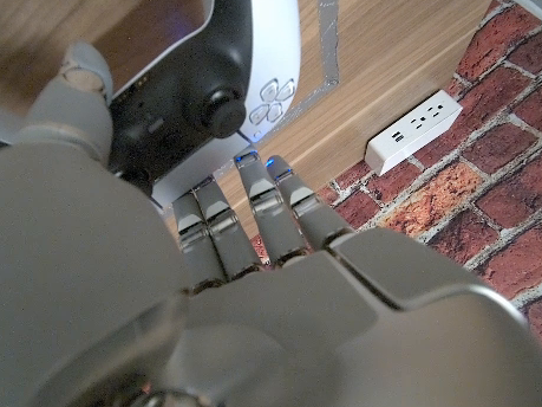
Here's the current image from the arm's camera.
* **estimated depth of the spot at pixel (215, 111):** 3.7 in
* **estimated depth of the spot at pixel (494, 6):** 22.1 in
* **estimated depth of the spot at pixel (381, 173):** 21.4 in
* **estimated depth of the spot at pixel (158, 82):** 3.8 in
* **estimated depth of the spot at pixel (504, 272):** 18.5 in
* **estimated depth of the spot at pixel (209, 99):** 3.7 in
